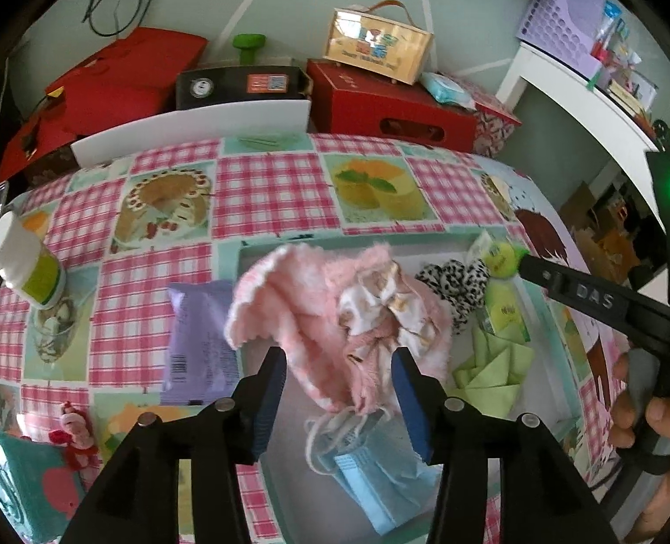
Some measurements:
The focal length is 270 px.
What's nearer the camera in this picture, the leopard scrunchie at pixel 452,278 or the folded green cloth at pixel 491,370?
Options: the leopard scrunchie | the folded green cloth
the folded green cloth
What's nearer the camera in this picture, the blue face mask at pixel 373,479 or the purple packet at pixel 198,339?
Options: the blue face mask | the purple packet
the blue face mask
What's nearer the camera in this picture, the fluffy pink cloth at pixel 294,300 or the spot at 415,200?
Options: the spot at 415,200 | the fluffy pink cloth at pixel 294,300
the fluffy pink cloth at pixel 294,300
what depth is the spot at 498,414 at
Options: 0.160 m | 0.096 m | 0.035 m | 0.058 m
0.160 m
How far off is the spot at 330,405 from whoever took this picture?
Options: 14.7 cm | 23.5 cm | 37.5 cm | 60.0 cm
14.7 cm
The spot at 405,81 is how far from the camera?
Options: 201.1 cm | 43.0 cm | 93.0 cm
43.0 cm
